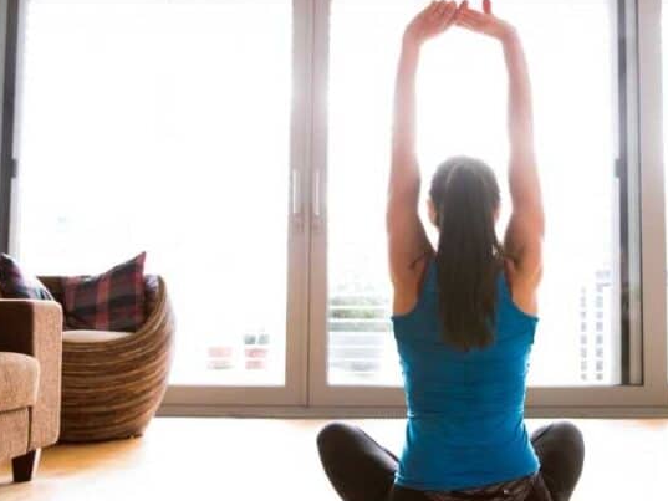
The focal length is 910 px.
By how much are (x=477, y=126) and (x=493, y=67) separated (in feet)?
1.12

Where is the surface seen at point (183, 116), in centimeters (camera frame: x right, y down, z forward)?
(-81, -73, 503)

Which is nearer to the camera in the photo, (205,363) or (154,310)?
(154,310)

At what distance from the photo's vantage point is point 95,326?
4.20 m

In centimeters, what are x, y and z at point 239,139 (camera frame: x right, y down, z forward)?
(-50, -60, 498)

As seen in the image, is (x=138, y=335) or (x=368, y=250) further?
(x=368, y=250)

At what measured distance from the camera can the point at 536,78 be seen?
4.87m

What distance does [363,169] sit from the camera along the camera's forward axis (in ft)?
16.0

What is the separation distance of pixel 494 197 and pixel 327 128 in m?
3.17

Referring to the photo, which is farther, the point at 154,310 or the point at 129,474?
the point at 154,310

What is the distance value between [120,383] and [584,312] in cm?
237

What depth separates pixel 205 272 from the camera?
4.94 meters

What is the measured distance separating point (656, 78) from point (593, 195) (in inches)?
27.4

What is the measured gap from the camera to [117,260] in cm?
497

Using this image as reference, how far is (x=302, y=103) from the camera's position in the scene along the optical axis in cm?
483

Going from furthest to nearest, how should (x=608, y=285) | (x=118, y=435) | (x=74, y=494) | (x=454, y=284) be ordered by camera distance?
1. (x=608, y=285)
2. (x=118, y=435)
3. (x=74, y=494)
4. (x=454, y=284)

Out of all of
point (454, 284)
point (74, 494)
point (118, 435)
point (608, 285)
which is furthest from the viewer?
point (608, 285)

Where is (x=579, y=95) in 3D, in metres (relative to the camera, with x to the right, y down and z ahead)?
(1.32, -0.84, 4.83)

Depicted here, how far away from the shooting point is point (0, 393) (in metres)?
2.81

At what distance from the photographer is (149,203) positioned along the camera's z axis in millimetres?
5011

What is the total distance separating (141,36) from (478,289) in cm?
389

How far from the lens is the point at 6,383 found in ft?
9.33

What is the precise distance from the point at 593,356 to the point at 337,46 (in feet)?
7.03
